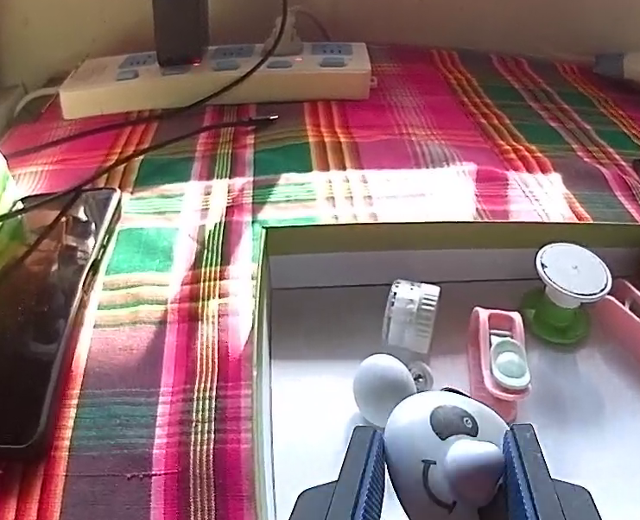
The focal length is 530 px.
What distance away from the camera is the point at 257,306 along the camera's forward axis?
0.604 ft

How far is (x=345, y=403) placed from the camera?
7.53 inches

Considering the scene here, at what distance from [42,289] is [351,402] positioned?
159mm

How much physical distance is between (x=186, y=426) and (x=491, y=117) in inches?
12.55

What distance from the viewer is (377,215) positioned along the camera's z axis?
0.923 ft

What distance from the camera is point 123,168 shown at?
32.7cm

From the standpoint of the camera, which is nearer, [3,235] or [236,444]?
[236,444]

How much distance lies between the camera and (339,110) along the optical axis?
383 millimetres

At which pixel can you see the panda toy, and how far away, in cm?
(452, 472), 10.5 cm

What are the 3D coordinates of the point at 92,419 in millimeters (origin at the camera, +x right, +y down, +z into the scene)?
(-92, 59, 190)

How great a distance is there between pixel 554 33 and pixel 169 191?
0.432 metres

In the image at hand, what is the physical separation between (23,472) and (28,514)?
18mm

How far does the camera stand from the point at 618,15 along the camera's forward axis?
0.474 metres

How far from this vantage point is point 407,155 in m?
0.329

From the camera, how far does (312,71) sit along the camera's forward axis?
385mm

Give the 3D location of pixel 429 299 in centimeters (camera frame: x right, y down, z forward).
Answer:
(4.1, 1.5, 19.5)

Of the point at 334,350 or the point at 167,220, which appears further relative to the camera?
the point at 167,220

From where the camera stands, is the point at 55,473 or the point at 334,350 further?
the point at 334,350
